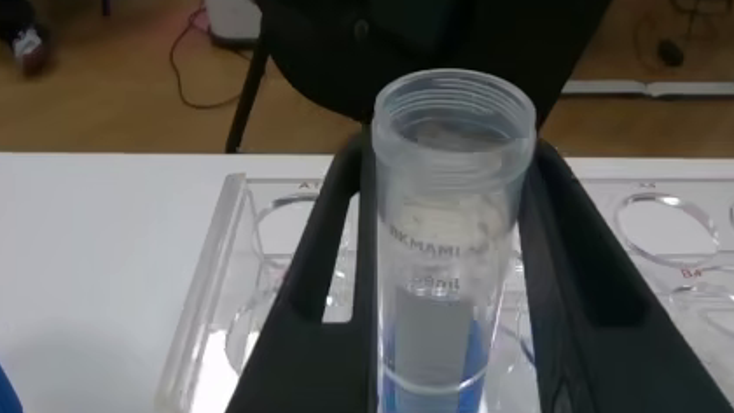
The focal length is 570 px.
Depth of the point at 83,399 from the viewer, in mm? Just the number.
201
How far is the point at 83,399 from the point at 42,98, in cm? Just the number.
168.7
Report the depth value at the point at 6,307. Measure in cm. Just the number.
23.0
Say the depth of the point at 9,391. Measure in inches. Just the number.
7.2
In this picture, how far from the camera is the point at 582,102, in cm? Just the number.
154.8
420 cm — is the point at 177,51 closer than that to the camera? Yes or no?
Yes
